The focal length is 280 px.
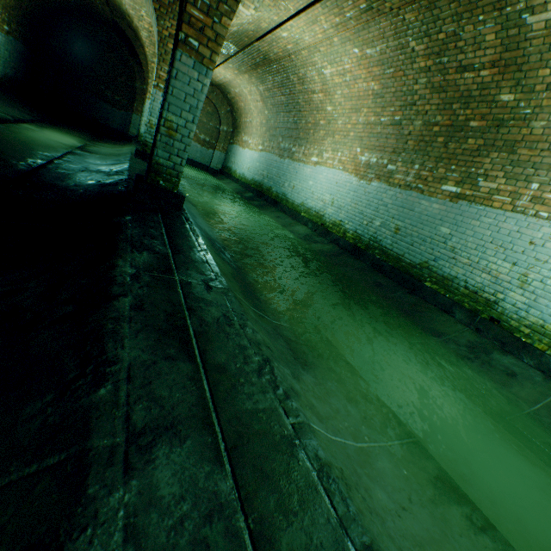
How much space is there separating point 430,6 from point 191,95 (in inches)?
167

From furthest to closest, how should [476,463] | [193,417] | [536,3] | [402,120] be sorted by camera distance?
[402,120] → [536,3] → [476,463] → [193,417]

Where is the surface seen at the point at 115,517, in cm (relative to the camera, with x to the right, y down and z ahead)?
(-41, 62, 70)

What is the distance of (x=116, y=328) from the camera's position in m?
1.31

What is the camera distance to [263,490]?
902 mm

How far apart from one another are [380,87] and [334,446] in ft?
24.7

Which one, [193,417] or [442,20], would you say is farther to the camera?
[442,20]

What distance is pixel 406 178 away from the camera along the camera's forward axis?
20.0 feet

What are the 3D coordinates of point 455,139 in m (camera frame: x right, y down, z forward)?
(3.40, -2.58, 5.20)

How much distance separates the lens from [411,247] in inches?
226

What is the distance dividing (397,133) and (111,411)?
7.39m

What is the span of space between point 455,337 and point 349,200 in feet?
14.7

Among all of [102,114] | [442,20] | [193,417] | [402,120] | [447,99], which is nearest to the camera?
[193,417]

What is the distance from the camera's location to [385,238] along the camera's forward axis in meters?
6.33

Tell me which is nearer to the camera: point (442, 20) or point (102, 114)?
point (442, 20)

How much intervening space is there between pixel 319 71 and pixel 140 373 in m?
9.29

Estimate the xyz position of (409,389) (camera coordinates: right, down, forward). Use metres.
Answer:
(1.40, 1.19, 2.88)

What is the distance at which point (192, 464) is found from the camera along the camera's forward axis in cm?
89

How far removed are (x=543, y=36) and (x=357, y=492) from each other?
581 cm

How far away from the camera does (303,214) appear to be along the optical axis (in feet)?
30.3

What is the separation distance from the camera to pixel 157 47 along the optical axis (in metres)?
6.98

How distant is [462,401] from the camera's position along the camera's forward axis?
10.2 ft

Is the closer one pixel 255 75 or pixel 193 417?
pixel 193 417
